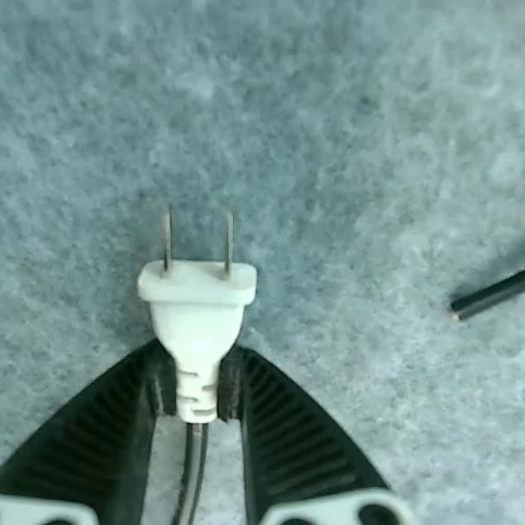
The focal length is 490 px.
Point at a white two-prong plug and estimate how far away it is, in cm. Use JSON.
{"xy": [196, 298], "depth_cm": 9.6}
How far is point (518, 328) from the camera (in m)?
0.12
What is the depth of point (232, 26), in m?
0.09
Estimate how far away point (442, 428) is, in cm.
12.6
